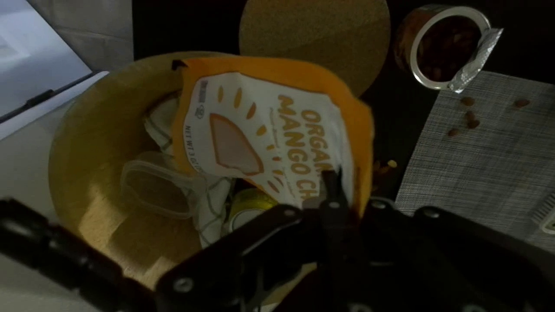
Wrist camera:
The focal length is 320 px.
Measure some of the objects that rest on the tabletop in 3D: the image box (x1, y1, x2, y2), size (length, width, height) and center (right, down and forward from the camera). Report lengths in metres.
- open can of nuts: [394, 4, 501, 92]; [0.087, 0.084, 0.063]; [0.181, -0.130, 0.366] m

